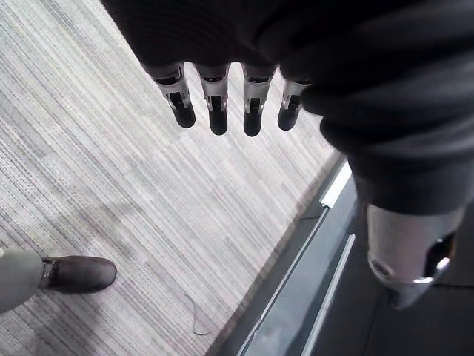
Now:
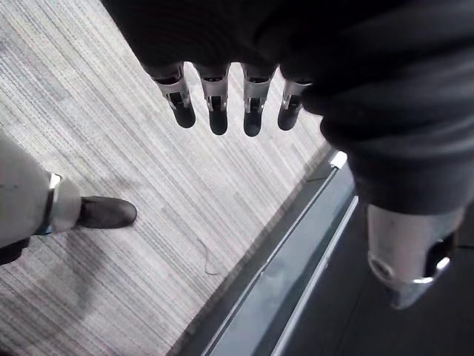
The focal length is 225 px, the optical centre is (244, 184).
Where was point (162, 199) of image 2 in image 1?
[146, 251]
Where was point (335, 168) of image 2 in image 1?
[327, 208]
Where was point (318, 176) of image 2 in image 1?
[311, 214]
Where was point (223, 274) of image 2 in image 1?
[214, 333]
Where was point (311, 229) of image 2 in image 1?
[307, 276]
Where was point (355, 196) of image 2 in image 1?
[350, 236]
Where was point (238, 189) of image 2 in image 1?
[228, 234]
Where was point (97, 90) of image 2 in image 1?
[81, 144]
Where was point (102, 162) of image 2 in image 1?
[83, 217]
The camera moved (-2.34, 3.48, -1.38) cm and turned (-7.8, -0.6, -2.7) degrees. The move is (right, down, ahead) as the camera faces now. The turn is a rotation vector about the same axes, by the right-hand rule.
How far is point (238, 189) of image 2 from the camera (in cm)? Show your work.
In image 1: (228, 234)
Lens distortion: small
With the camera's turn undone = (228, 234) rotated by (7.8, 0.6, 2.7) degrees = (229, 202)
Parallax in y = 202 - 189 = 13 px
Pixels from centre = 202 - 184 = 18 px
Depth = (focal length · move down - pixels from centre · move ahead) / parallax = (225 · 3.48 - 18 · (-1.38)) / 13 = (783 - (-24.84)) / 13 = 807.84 / 13 = 62.1 cm
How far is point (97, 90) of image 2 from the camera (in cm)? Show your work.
In image 1: (81, 144)
Lens distortion: small
With the camera's turn undone = (81, 144) rotated by (7.8, 0.6, 2.7) degrees = (82, 104)
Parallax in x = 82 - 97 = -15 px
Pixels from centre = 82 - 244 = -162 px
Depth = (focal length · move right - pixels from centre · move ahead) / parallax = (225 · (-2.34) - (-162) · (-1.38)) / (-15) = (-526.5 - 223.56) / (-15) = -750.06 / (-15) = 50.0 cm
